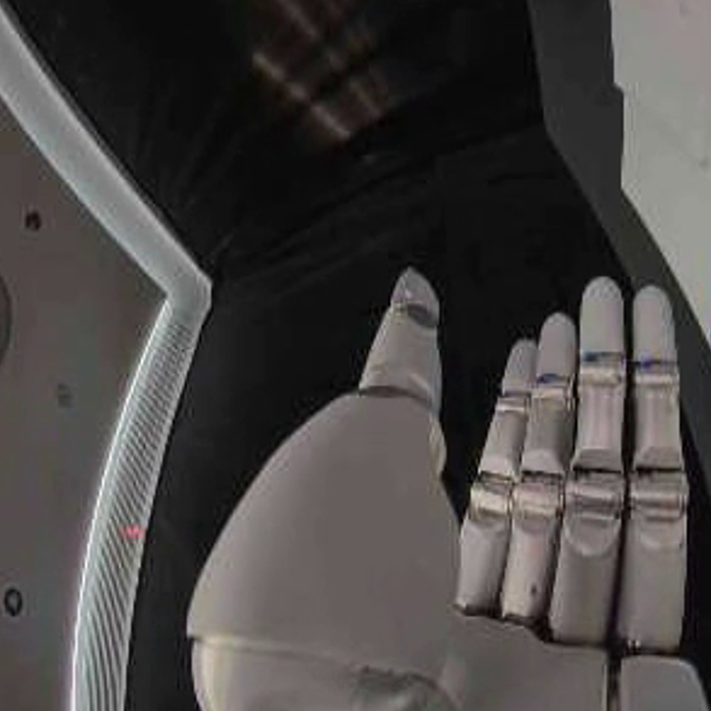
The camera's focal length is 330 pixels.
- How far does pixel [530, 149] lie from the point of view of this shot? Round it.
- Around 1.00 metres.
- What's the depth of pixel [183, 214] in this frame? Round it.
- Around 1.72 metres.
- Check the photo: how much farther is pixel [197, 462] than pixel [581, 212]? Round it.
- Around 0.49 metres.
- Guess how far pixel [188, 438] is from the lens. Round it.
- Around 1.38 metres.
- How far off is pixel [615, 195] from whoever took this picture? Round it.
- Around 0.34 metres.
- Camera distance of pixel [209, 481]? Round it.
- Around 1.16 metres.
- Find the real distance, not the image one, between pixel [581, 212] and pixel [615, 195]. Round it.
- Around 0.54 metres.
